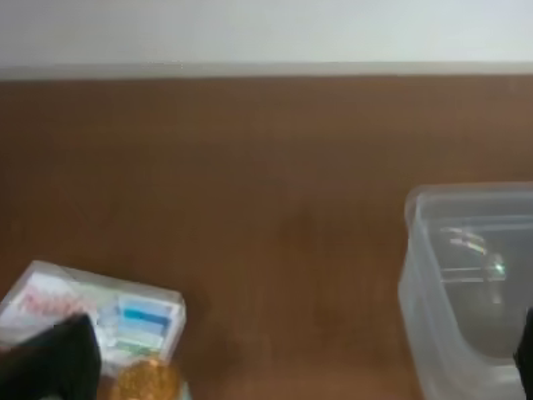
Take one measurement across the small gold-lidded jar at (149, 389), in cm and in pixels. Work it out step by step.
Physical size ≈ 4.2 cm
Edge pixels: (112, 389), (187, 389)
Apparent size = 187 - 112 = 75 px
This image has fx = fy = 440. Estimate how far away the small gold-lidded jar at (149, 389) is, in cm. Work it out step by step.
Distance = focal length × physical size / apparent size = 440 × 4.2 / 75 = 24.6 cm
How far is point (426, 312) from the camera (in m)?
0.269
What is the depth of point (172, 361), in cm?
31.3
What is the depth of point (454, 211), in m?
0.303
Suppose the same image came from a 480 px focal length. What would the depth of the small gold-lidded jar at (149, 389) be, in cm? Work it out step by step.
Distance = focal length × physical size / apparent size = 480 × 4.2 / 75 = 26.9 cm
